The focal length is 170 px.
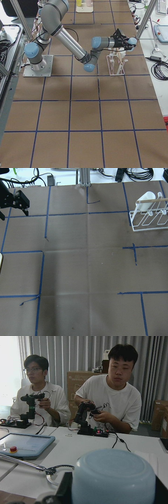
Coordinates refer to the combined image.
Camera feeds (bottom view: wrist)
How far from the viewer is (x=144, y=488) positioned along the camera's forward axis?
108 mm

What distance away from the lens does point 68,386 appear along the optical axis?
9.539 feet

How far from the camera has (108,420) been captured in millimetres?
1310

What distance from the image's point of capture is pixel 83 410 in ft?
3.759

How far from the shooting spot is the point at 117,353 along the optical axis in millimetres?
1092

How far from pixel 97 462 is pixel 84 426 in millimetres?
988

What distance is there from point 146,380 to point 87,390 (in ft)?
6.570

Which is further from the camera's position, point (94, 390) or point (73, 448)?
point (94, 390)

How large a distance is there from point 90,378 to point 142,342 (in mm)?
1959

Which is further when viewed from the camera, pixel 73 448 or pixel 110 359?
pixel 110 359

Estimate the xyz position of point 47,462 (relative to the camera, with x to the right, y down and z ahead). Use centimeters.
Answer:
(-17.0, 19.8, 80.3)

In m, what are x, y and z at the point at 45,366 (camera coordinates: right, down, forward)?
(-0.325, -0.462, 1.483)

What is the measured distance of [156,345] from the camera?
9.167 feet

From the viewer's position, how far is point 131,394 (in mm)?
1330

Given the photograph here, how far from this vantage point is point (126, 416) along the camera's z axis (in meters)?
1.395

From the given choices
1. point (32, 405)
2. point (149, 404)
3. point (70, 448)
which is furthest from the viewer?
point (149, 404)

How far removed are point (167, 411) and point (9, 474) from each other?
2389 millimetres
